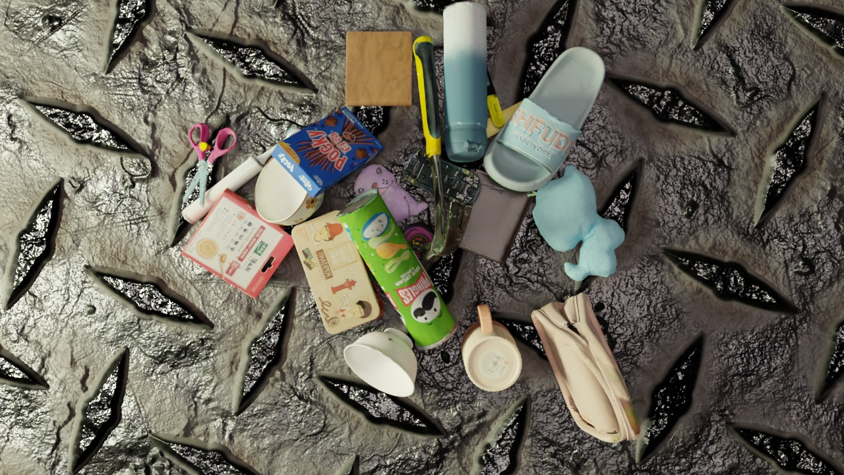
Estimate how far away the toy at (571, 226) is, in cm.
89.3
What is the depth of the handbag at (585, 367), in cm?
81.1
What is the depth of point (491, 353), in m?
0.837
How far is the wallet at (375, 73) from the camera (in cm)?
90.9
